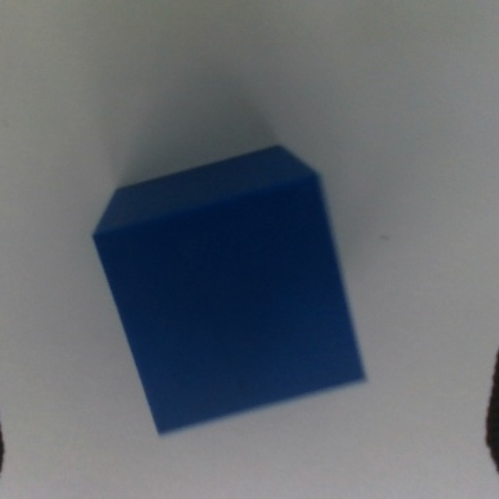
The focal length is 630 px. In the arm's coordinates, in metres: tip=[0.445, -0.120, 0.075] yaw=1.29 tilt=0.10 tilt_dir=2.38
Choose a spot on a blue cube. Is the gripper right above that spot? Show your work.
Blue cube: at (230, 301)
Going straight down, the gripper lands at: (233, 347)
Offset right in the picture ≈ 0.000 m
Offset up in the picture ≈ 0.011 m
Picture right, in the arm's axes = (cos(yaw), sin(yaw)) = (cos(1.29), sin(1.29)) = (0.277, 0.961)
Picture up, in the arm's axes = (-sin(yaw), cos(yaw)) = (-0.961, 0.277)
Move = offset right × picture right + offset up × picture up = 0.000 × (0.277, 0.961) + 0.011 × (-0.961, 0.277) = (-0.011, 0.003) m
Target = tip + move = (0.445, -0.120) + (-0.011, 0.003) = (0.434, -0.117) m
Distance to move = √((-0.011)² + 0.003²) = 0.011 m
Lined up (within 0.02 m)? 0.011 < 0.02, so yes
